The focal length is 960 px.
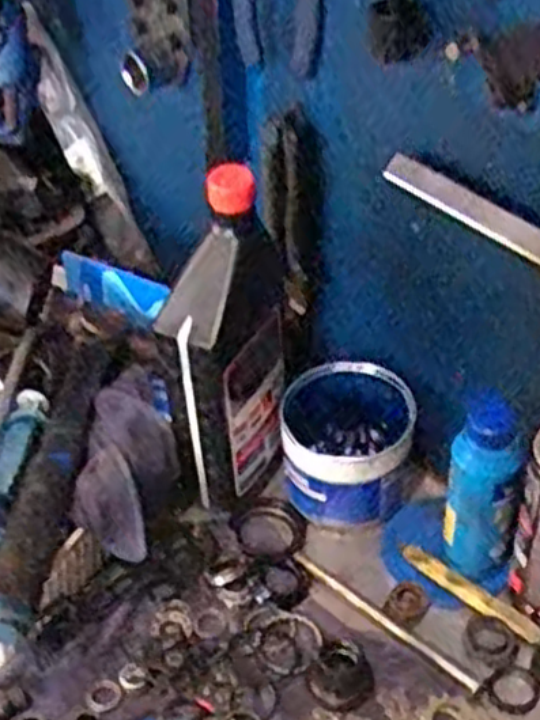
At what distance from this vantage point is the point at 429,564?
70.6 cm

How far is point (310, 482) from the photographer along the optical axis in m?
0.737

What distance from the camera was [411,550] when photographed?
0.713m

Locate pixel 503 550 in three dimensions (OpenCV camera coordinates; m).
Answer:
(0.170, 0.139, 0.676)

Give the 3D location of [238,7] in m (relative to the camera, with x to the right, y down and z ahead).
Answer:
(-0.019, -0.223, 0.687)

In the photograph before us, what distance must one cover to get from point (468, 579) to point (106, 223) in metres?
0.509

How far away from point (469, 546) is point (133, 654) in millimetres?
255

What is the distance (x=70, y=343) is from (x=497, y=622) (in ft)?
1.324

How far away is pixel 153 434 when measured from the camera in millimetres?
715

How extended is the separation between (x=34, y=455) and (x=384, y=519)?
271 millimetres

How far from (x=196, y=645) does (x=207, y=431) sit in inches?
6.13

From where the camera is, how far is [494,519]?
0.658 meters

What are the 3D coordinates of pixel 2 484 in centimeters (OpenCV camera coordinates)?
(-18.2, 8.7, 65.4)

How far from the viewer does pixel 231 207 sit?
0.653 metres

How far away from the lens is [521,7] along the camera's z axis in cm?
53.8

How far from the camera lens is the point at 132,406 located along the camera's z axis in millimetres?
743

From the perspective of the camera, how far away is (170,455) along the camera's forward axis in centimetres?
71.3

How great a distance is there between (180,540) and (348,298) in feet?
0.737
